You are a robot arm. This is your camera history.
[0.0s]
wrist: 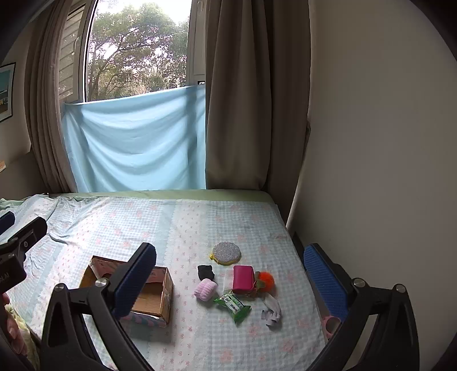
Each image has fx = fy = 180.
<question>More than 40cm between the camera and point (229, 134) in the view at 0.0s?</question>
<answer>yes</answer>
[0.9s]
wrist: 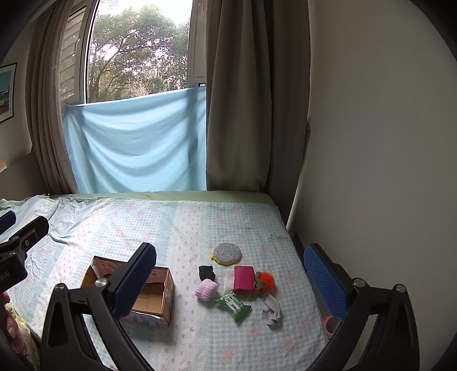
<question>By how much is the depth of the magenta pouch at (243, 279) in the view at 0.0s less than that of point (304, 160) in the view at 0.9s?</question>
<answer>39.7cm</answer>
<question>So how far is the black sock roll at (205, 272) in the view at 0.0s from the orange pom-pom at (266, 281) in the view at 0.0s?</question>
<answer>20.6cm</answer>
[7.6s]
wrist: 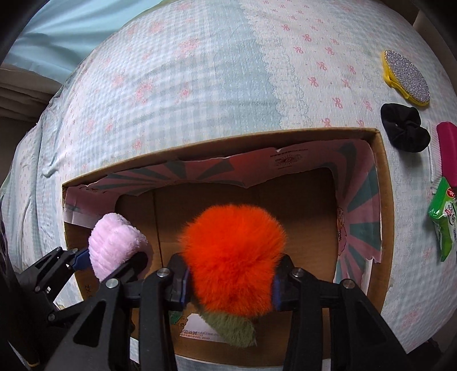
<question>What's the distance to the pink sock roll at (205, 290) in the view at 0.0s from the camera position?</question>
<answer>49.3cm</answer>
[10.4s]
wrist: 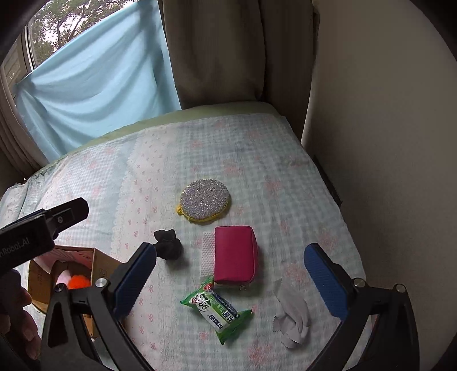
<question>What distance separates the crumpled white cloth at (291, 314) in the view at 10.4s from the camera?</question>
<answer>21.4cm</answer>
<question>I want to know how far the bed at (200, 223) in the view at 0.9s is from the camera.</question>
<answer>83.0cm</answer>
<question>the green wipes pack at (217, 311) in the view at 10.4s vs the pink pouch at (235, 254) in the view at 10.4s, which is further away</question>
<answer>the pink pouch</answer>
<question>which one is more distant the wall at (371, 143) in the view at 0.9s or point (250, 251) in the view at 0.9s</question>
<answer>point (250, 251) in the view at 0.9s</answer>
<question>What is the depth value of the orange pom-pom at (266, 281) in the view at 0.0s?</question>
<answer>51.4cm</answer>
